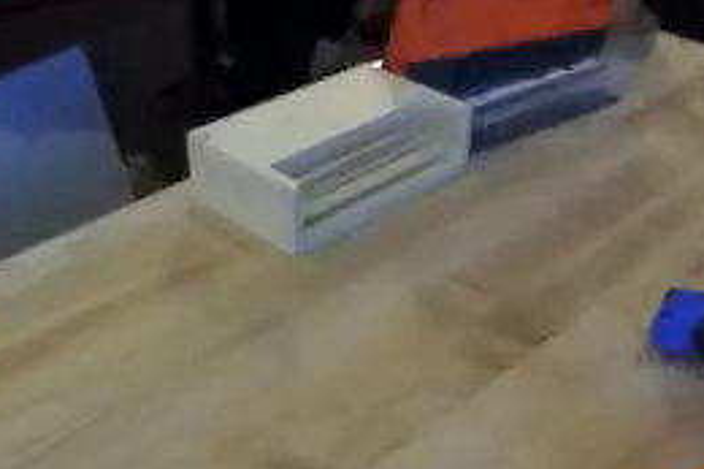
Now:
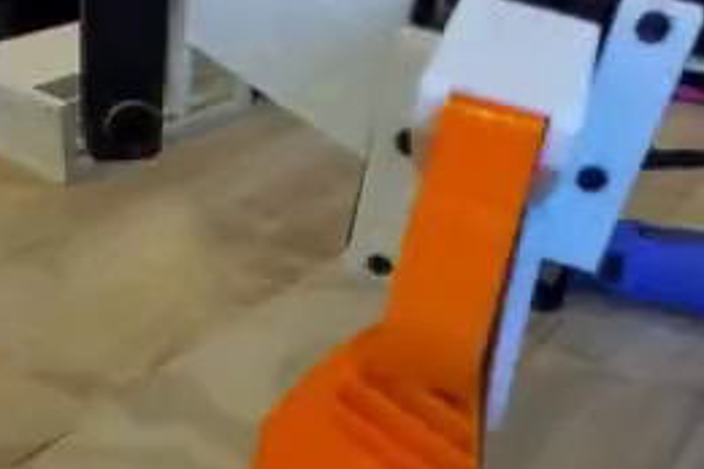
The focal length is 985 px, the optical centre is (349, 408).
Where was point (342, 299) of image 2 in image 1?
[548, 391]
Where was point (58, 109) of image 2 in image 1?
[291, 189]
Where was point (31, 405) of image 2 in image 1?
out of view
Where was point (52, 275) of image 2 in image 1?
[281, 357]
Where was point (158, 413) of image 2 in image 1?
out of view
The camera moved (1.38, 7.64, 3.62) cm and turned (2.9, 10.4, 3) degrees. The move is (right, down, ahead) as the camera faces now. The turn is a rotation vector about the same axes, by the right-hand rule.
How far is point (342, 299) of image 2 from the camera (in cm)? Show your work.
Match in image 1: (548, 391)
Lens distortion: small
With the camera's turn undone = (548, 391) rotated by (-2.9, -10.4, -3) degrees = (367, 435)
Parallax in y = 435 - 299 = 136 px
Pixels from centre = 435 - 408 = 27 px
Depth = (focal length × move down - pixels from centre × move ahead) / parallax = (985 × 7.64 - 27 × 3.62) / 136 = (7525.4 - 97.74) / 136 = 7427.66 / 136 = 54.6 cm
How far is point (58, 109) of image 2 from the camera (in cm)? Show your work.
Match in image 1: (291, 189)
Lens distortion: small
With the camera's turn undone = (291, 189) rotated by (-2.9, -10.4, -3) degrees = (99, 244)
Parallax in y = 244 - 109 = 135 px
Pixels from centre = 244 - 408 = -164 px
Depth = (focal length × move down - pixels from centre × move ahead) / parallax = (985 × 7.64 - (-164) × 3.62) / 135 = (7525.4 - (-593.68)) / 135 = 8119.08 / 135 = 60.1 cm
